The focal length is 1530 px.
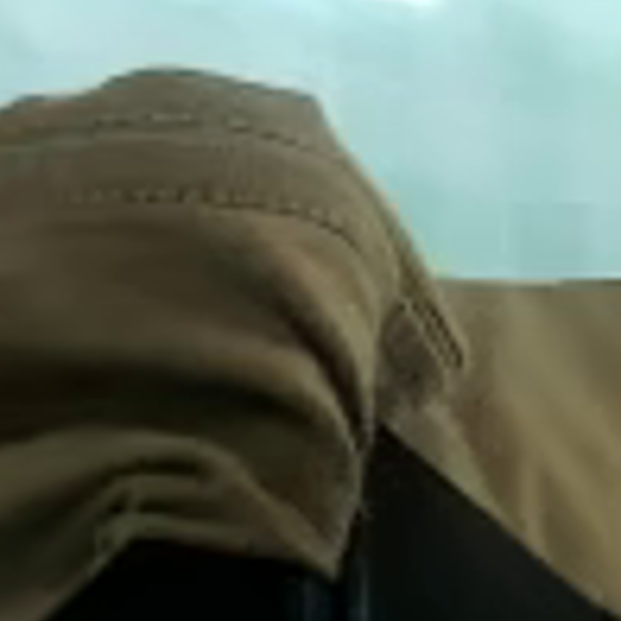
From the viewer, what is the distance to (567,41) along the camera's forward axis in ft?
1.889

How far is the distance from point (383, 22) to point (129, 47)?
0.347 ft

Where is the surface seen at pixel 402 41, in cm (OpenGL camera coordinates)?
(3.2, 9.3, -52.0)

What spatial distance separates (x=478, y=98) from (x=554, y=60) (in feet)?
0.161

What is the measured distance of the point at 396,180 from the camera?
502mm

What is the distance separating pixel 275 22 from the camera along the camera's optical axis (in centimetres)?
48.7

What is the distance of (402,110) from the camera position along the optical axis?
20.12 inches

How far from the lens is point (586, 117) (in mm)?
571

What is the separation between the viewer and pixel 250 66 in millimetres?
475

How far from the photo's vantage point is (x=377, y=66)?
1.671ft

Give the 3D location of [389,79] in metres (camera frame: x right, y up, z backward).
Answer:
(0.027, 0.078, -0.512)

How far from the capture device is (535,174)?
0.545m

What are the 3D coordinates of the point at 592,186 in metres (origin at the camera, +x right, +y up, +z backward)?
(0.105, 0.046, -0.563)

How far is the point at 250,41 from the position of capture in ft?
1.568
